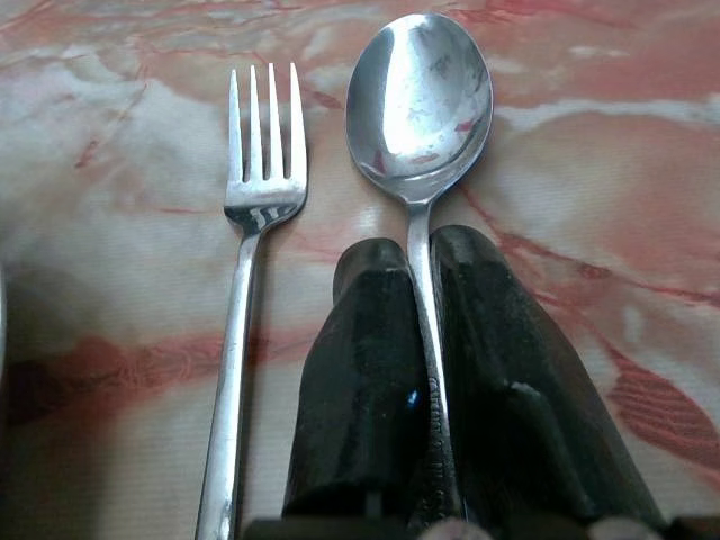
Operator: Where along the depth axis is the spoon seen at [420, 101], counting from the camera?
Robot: 12.5 centimetres
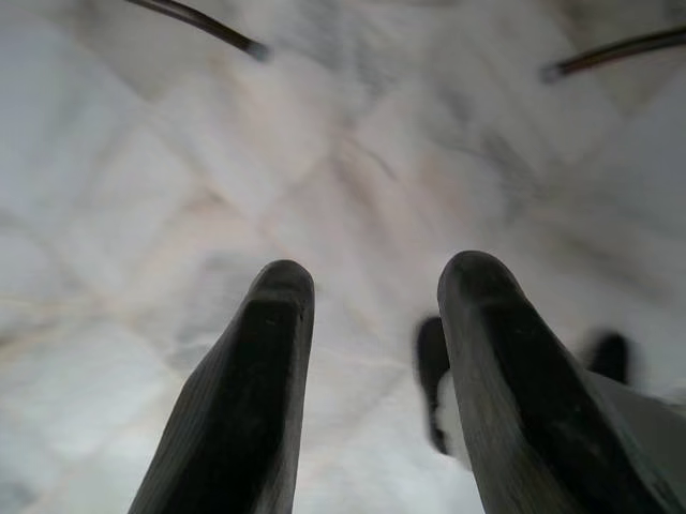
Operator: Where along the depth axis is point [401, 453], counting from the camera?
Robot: 62.9 centimetres
